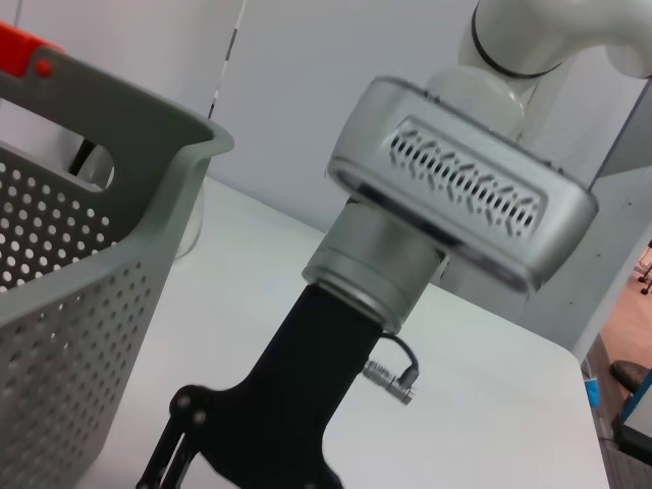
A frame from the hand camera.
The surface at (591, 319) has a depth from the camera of 64.4 inches.
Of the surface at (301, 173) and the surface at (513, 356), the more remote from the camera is the surface at (301, 173).
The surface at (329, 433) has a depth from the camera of 17.3 inches.
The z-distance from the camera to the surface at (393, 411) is 19.7 inches.
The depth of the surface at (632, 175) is 60.9 inches.
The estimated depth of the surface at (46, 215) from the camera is 14.0 inches.
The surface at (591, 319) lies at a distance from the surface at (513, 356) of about 41.6 inches.
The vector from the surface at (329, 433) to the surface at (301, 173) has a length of 19.4 inches.
